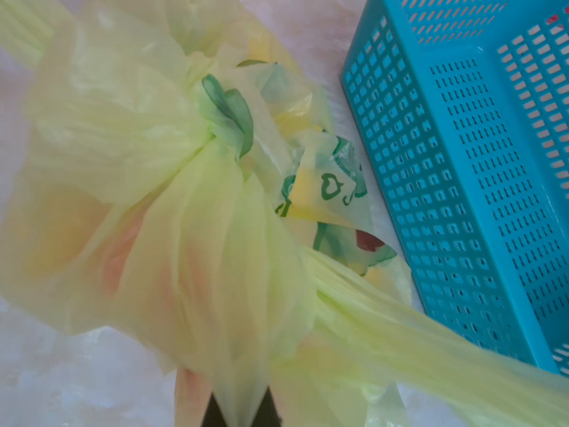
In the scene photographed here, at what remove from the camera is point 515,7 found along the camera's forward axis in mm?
327

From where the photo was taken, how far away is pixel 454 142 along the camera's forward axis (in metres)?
0.20

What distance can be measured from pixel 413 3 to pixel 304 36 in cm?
9.7

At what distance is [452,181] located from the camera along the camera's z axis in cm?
20.1

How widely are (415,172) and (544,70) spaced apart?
22.2 centimetres

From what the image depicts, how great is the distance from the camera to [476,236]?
19.8cm

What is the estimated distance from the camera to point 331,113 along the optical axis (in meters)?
0.28

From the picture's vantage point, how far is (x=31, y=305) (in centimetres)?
17.5

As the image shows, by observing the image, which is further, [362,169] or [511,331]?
[362,169]

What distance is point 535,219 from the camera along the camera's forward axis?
0.35 meters

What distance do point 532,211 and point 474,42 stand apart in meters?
0.18

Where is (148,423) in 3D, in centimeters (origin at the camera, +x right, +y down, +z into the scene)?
(-9.0, 12.8, 19.4)

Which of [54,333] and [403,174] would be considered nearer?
[54,333]

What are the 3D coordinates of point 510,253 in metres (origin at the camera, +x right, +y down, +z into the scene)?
(0.213, 0.033, 0.325)

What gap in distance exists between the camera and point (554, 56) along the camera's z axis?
1.078ft

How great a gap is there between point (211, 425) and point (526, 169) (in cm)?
40.9
